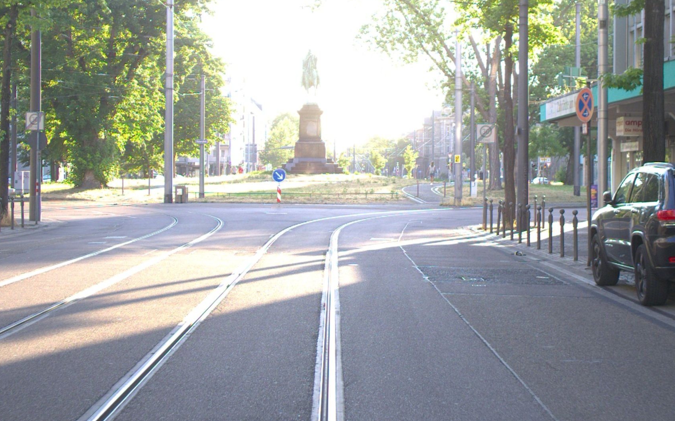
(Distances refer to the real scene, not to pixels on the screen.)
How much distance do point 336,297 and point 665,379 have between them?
715 cm

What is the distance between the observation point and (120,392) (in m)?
9.66

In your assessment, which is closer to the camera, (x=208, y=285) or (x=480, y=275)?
(x=208, y=285)

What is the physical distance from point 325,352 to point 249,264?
11498mm

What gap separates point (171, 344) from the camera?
1244 cm

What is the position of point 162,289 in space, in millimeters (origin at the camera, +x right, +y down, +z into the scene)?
(-2312, 1039, 18055)

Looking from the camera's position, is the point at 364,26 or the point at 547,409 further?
the point at 364,26

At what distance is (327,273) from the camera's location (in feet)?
70.6

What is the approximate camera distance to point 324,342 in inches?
499

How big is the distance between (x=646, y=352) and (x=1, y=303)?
25.5 feet

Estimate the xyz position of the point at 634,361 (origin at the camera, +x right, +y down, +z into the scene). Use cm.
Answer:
(255, 129, 1174)

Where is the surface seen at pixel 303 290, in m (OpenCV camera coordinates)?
(-0.46, 1.08, 18.36)

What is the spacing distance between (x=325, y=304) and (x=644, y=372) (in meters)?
5.98

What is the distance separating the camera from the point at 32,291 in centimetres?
1762

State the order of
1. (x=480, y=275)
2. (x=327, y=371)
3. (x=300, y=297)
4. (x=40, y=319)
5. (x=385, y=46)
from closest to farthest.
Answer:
1. (x=327, y=371)
2. (x=40, y=319)
3. (x=300, y=297)
4. (x=480, y=275)
5. (x=385, y=46)

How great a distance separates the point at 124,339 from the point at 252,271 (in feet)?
30.9

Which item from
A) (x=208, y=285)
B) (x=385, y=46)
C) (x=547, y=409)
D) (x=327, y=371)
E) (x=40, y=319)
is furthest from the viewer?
(x=385, y=46)

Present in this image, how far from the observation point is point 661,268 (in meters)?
16.7

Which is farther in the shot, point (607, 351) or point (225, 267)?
point (225, 267)

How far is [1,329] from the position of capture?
44.3 feet

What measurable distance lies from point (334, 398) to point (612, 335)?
187 inches

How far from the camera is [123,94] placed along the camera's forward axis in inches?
3094

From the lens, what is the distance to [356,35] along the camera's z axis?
76.7m
